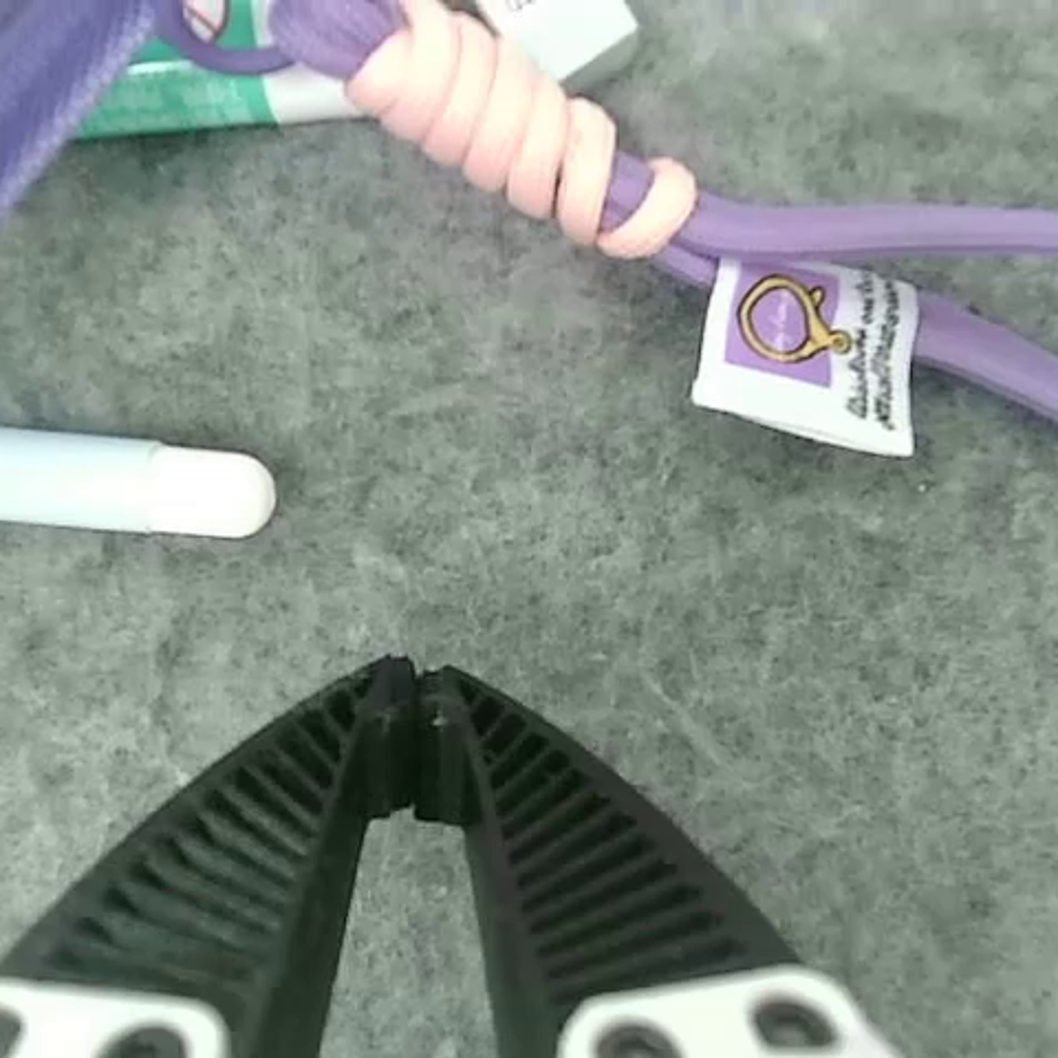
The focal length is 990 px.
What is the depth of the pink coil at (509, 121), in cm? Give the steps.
Real size ≈ 4.2 cm
Edge pixels: (385, 44), (678, 228)
Size in pixels = √((678 - 385)² + (228 - 44)²) = 346 px
Distance = focal length × real size / size in pixels = 990 × 4.2 / 346 = 12.0 cm
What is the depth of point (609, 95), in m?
0.143
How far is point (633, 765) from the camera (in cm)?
13.6
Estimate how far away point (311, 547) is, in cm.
13.6
